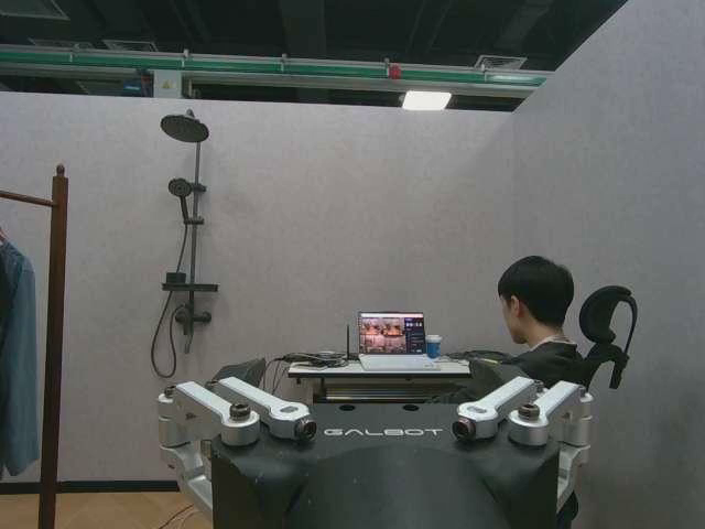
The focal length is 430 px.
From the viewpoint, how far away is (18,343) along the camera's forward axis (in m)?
1.19

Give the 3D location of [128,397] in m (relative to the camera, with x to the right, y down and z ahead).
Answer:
(-1.181, 0.706, 2.301)

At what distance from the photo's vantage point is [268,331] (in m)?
2.37

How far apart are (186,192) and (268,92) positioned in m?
3.51

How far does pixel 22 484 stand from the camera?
2.22m

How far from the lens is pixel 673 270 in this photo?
132.2 cm

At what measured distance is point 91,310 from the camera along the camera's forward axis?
232.0cm

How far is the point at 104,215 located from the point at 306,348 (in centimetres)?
133.7

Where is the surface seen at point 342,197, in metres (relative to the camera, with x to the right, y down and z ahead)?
(-0.032, -0.388, 2.443)

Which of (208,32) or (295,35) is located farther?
(208,32)

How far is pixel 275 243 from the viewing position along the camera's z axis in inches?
94.68

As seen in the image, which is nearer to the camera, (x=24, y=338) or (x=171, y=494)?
(x=24, y=338)

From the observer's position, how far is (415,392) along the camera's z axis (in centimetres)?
191.7

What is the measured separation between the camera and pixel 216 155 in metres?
2.42

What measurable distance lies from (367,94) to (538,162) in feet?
12.48

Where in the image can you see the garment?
(17, 365)

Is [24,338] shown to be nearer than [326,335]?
Yes

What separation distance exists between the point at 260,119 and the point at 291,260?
824 millimetres
